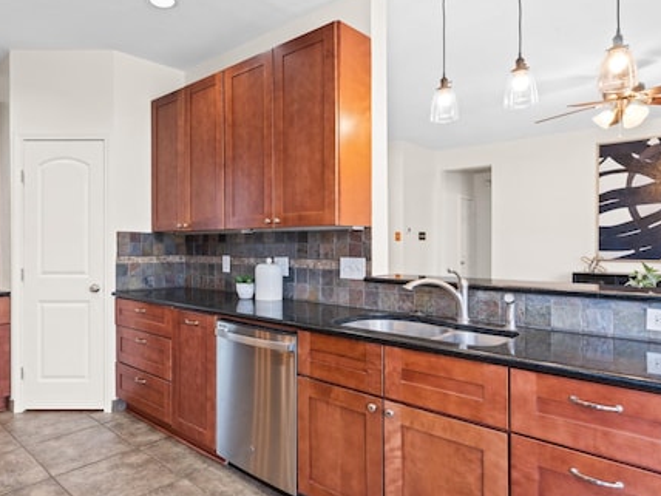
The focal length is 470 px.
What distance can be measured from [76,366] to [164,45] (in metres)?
2.43

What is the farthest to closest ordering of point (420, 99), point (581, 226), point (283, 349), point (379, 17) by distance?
point (581, 226) → point (420, 99) → point (379, 17) → point (283, 349)

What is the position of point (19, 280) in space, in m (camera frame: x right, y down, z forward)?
(-2.28, 0.24, 3.17)

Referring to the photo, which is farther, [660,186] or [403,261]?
[403,261]

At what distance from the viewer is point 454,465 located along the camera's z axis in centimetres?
173

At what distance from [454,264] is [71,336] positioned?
603 centimetres

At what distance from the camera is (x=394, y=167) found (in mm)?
6748

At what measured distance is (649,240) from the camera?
19.3 feet

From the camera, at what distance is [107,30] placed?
293cm

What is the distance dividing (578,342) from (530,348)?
9.5 inches

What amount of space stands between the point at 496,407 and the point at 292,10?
93.8 inches

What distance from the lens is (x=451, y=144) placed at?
712 cm

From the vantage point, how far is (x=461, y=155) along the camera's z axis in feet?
24.0

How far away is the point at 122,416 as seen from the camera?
3.22 m

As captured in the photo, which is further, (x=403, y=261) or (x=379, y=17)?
(x=403, y=261)

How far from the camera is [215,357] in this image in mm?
2581

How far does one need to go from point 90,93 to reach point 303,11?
1697mm

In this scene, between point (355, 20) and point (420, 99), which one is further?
point (420, 99)

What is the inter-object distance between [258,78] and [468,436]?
2.13 m

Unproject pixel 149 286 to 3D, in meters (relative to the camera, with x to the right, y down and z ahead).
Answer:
(-1.44, 0.31, 3.57)

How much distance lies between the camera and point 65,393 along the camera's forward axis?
323 cm

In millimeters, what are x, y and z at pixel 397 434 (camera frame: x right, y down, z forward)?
(246, 716, 1873)

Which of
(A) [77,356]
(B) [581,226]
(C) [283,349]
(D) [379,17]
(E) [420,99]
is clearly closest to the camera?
(C) [283,349]
